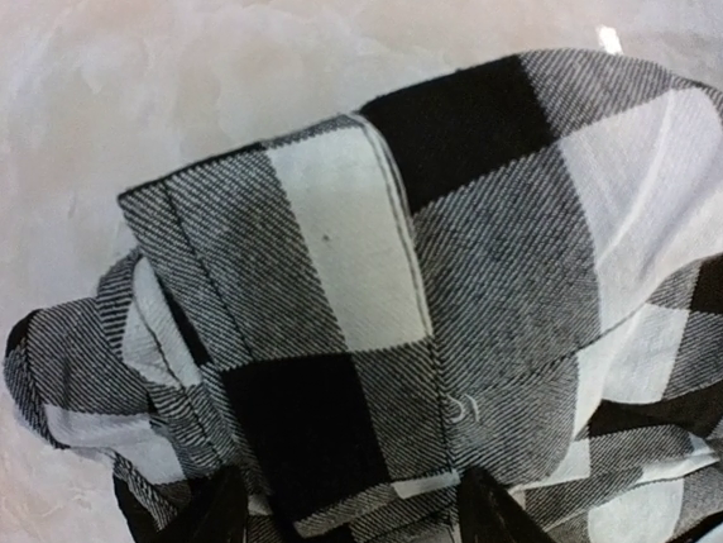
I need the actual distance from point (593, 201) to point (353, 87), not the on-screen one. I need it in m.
The segment joining point (593, 201) and point (353, 87) has a length of 0.065 metres.
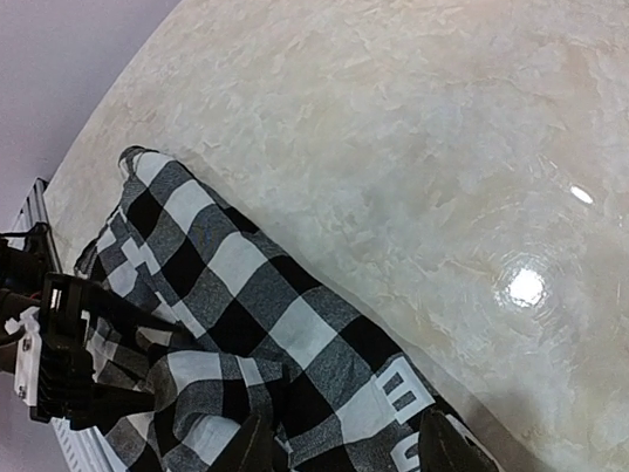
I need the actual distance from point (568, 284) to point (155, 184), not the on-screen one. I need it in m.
The segment joining point (568, 284) and point (155, 184) has a length of 0.339 metres.
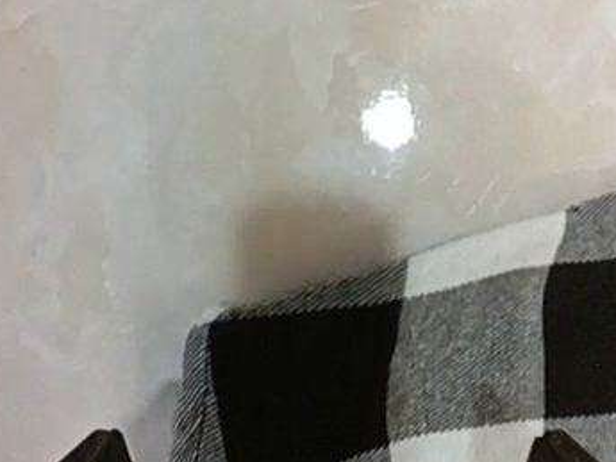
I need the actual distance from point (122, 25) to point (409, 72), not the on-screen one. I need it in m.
The segment joining point (122, 25) and point (409, 72) has a length of 0.076 metres.
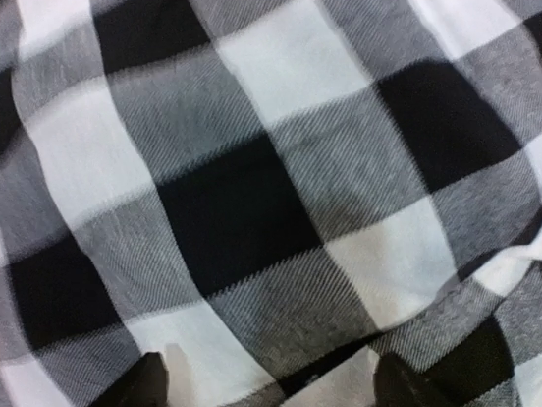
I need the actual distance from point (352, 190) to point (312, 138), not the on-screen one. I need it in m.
The segment joining point (352, 190) and point (312, 138) has a length of 0.019 metres.
